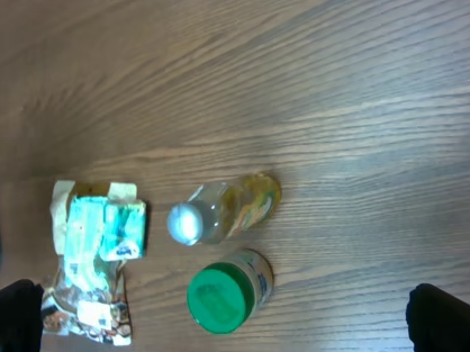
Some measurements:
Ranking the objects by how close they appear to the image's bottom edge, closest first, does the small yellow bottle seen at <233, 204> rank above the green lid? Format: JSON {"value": "no"}
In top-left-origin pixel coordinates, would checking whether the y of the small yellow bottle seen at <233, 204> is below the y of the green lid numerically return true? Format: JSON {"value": "yes"}
